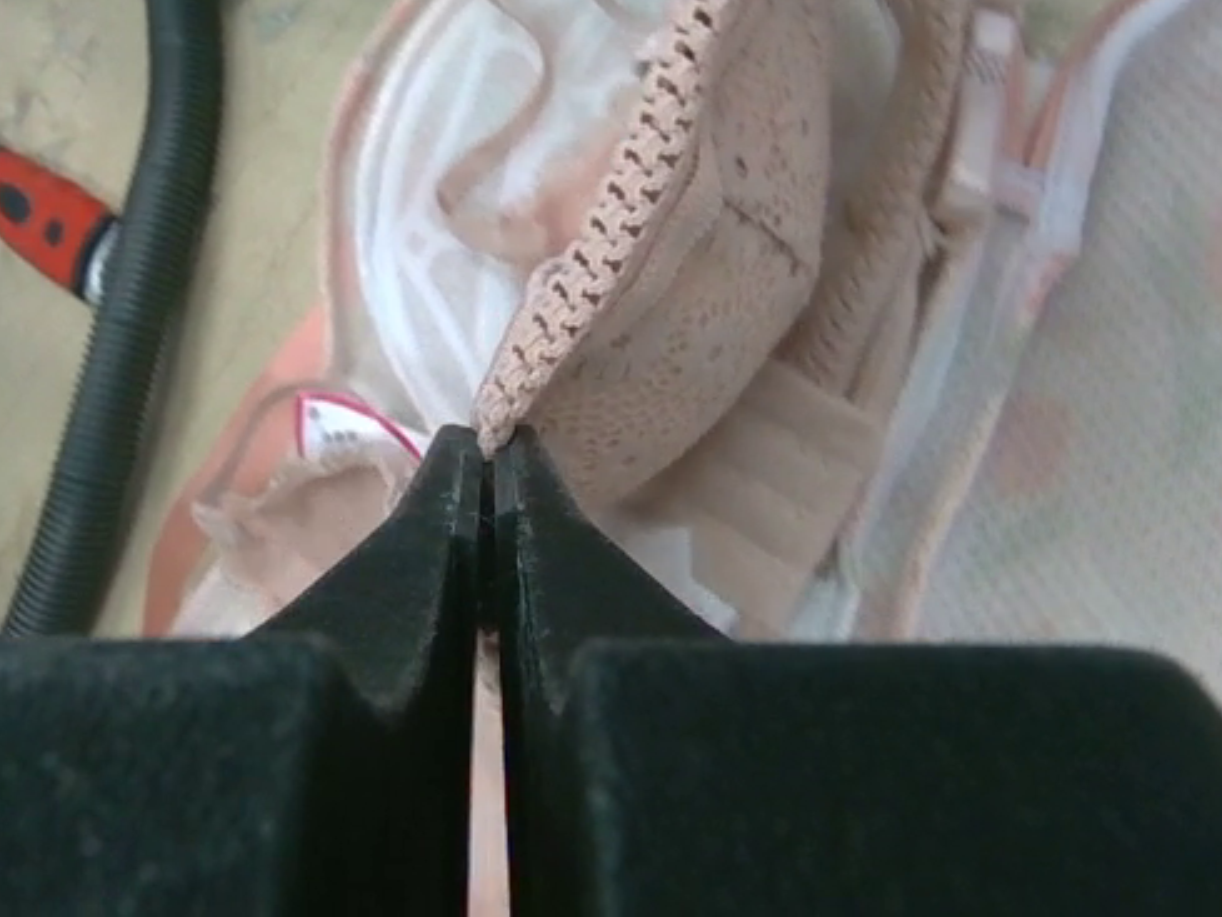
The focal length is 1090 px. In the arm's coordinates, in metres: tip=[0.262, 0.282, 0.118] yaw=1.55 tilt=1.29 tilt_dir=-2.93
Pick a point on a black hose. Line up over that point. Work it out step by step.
Black hose: at (71, 565)
Spot straight below the gripper: (669, 494)
Error right in the picture ≈ -0.236 m
Error up in the picture ≈ 0.005 m, after correcting for the viewing angle (in raw pixels, the point is below the landing spot)
Picture right, in the arm's axes = (cos(yaw), sin(yaw)) = (cos(1.55), sin(1.55)) = (0.021, 1.000)
Picture up, in the arm's axes = (-sin(yaw), cos(yaw)) = (-1.000, 0.021)
Move = error right × picture right + error up × picture up = -0.236 × (0.021, 1.000) + 0.005 × (-1.000, 0.021) = (-0.010, -0.236) m
Target = tip + move = (0.262, 0.282) + (-0.010, -0.236) = (0.252, 0.046) m
Distance to move = √((-0.010)² + (-0.236)²) = 0.236 m
Already lined up (within 0.02 m)? 0.236 ≥ 0.02, so no
